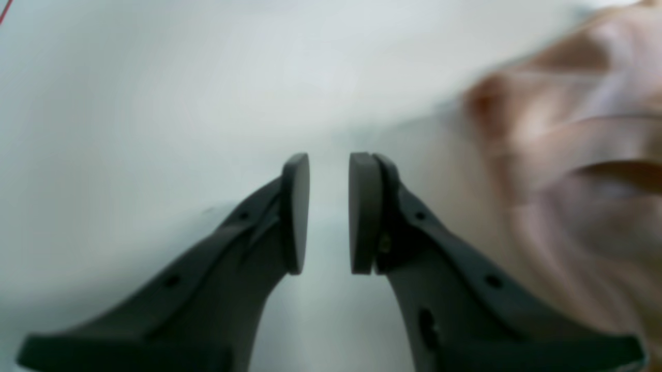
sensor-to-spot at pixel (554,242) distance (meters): 0.15
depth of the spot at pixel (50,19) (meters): 0.24
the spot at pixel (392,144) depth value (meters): 0.18
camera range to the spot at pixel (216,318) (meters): 0.06
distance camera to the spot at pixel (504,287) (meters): 0.06
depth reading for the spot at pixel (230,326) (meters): 0.07
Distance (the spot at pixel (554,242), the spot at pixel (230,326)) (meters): 0.17
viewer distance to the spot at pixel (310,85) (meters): 0.19
